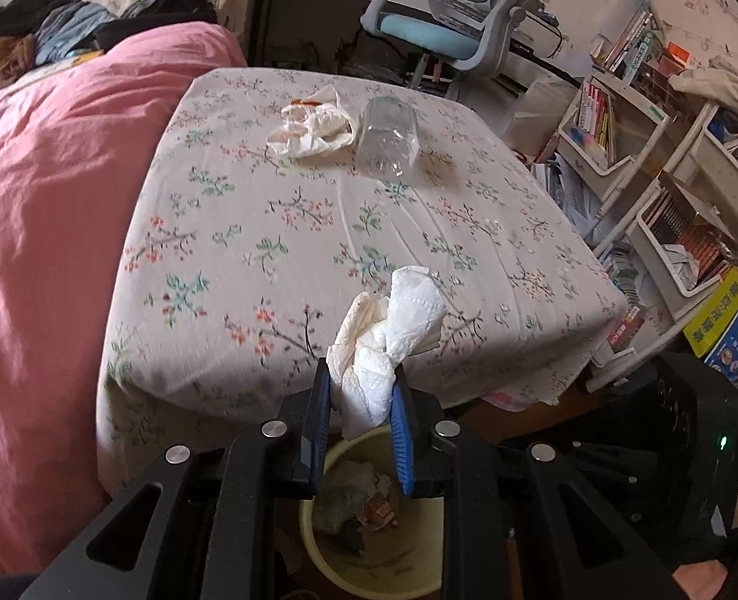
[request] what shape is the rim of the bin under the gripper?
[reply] it's round.
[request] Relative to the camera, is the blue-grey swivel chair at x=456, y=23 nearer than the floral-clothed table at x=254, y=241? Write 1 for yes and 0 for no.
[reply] 0
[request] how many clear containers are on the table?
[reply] there's just one.
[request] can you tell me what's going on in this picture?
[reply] a black gripper is holding a crumpled white tissue above a bin, in front of a table with a flowery cloth, with a pink-covered bed on the left and cluttered shelves on the right.
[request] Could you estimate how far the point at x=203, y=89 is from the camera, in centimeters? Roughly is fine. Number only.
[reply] 32
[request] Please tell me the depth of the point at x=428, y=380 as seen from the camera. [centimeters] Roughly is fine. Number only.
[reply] 23
